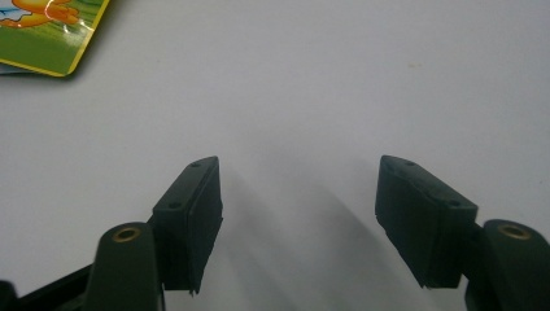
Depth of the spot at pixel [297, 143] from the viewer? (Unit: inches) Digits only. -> 5.4
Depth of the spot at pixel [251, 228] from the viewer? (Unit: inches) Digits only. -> 4.5
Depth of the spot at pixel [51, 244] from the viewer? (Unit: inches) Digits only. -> 4.3
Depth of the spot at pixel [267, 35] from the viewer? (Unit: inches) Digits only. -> 6.9
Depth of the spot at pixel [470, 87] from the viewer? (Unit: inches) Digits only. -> 6.3
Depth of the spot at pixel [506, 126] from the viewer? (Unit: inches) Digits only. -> 5.8
